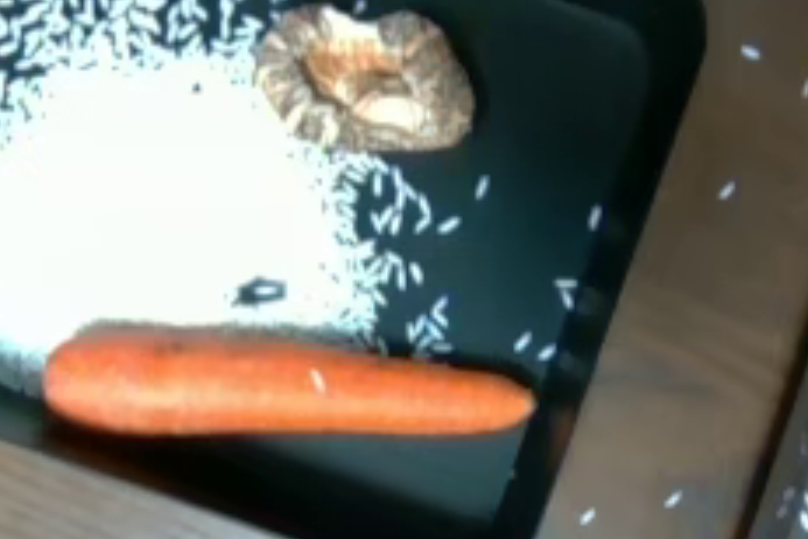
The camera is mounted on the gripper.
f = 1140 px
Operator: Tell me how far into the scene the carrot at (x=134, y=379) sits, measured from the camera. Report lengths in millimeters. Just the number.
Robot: 319
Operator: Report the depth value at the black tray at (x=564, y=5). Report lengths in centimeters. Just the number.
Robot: 34.9
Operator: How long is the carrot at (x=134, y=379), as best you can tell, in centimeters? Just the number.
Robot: 13.5
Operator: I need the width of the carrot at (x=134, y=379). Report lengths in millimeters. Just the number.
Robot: 25
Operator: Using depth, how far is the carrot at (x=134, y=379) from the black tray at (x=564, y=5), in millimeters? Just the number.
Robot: 170
